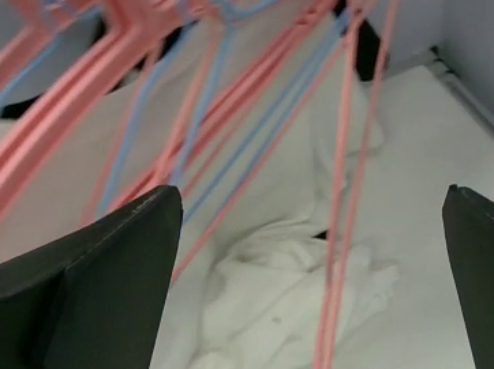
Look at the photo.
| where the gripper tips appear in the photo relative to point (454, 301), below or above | Above |
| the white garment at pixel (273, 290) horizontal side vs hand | Left |
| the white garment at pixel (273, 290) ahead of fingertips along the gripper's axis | 5.3 in |
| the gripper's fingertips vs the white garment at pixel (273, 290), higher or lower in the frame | Higher |
